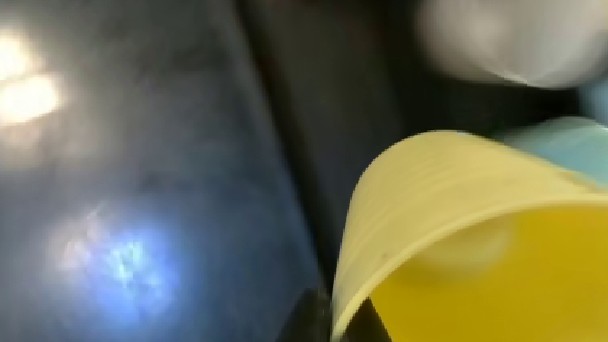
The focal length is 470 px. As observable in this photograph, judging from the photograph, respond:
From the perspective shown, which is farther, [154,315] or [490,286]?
[154,315]

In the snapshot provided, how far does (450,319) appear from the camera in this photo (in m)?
0.14

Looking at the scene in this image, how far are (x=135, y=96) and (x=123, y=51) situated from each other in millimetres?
25

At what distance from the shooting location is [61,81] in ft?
0.84

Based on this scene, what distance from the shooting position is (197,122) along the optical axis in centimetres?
27.1

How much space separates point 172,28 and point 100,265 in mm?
140

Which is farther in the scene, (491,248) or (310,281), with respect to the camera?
(310,281)

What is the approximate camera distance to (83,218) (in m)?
0.26

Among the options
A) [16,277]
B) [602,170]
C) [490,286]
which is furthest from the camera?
[16,277]

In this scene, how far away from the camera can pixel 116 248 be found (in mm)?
268

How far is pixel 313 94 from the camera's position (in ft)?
0.88

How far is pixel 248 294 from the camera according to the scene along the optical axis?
28.4 cm

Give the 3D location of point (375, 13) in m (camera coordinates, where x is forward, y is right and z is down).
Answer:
(0.266, 0.041, -0.089)

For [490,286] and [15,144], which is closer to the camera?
[490,286]

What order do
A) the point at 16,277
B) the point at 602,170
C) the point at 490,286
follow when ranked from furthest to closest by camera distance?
the point at 16,277
the point at 602,170
the point at 490,286

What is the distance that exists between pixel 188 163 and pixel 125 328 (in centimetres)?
10.3

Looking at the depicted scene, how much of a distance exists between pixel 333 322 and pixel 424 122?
0.21 meters

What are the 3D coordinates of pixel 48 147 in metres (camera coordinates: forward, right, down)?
(0.257, -0.140, -0.013)

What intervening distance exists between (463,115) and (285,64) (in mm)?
108

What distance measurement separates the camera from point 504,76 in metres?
0.24

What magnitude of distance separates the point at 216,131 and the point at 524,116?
0.597ft

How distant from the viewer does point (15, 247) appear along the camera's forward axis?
10.14 inches

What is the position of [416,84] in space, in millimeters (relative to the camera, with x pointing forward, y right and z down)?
(271, 65, -50)
